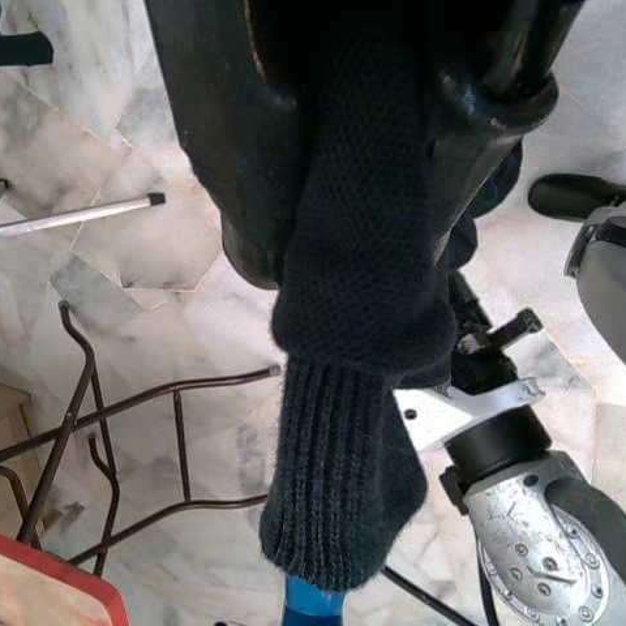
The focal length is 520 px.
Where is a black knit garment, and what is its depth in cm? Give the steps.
Location: (361, 312)
Endpoints: (281, 291), (445, 300)
Size in the image = √((445 - 281)² + (300 - 291)²) = 164 px
Physical size ≈ 2.1 cm
Distance from the camera = focal length × physical size / size in the image = 520 × 2.1 / 164 = 6.7 cm
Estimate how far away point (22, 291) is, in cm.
131.2
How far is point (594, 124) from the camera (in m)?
0.72
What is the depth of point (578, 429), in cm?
95.2
